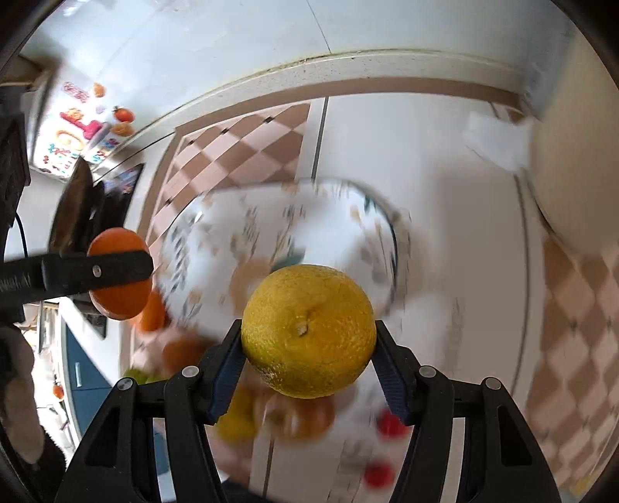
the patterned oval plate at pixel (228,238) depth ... 0.257 metres
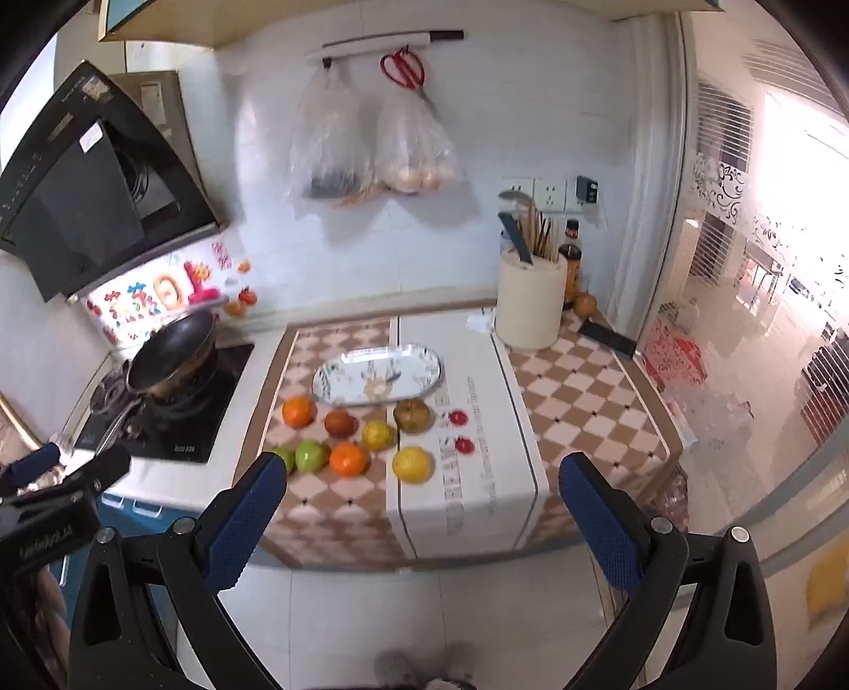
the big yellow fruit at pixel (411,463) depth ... 0.508 metres
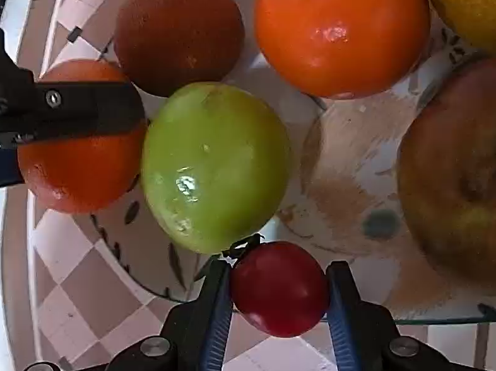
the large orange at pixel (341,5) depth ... 0.106 metres
